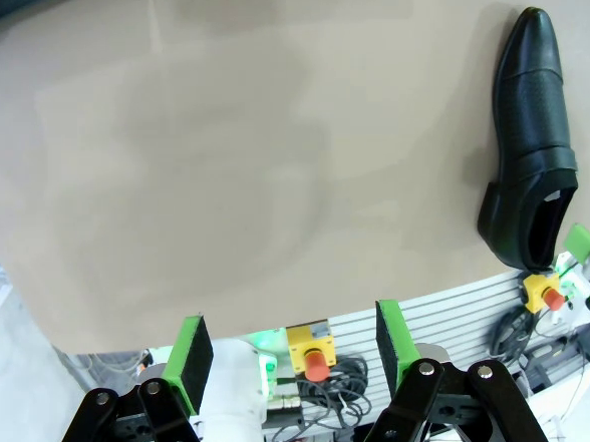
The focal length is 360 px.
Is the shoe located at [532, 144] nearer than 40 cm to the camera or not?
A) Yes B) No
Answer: A
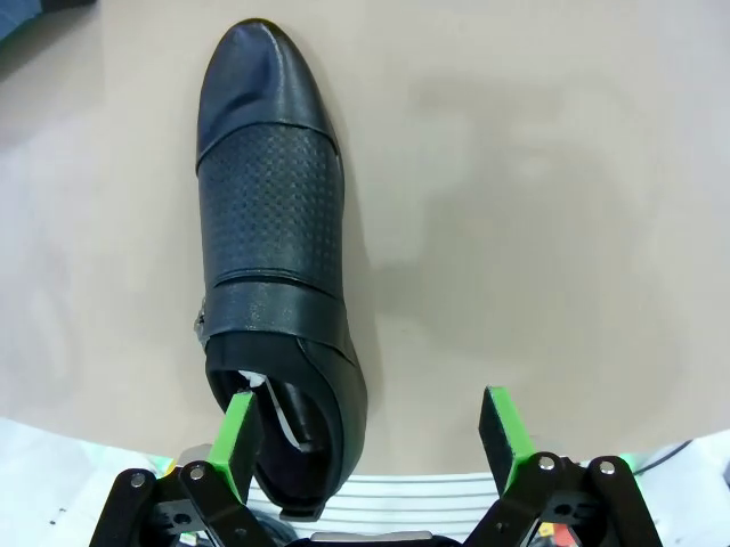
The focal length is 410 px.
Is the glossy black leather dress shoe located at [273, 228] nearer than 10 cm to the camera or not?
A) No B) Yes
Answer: A
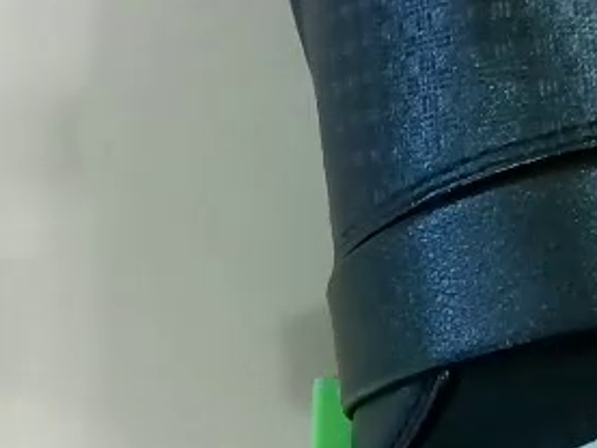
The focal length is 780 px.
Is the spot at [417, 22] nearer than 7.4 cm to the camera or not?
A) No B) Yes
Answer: A
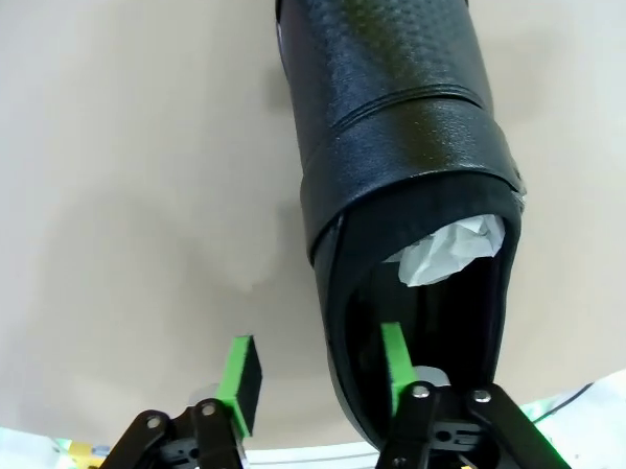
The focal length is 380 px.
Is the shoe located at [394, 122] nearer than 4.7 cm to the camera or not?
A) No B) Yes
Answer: A
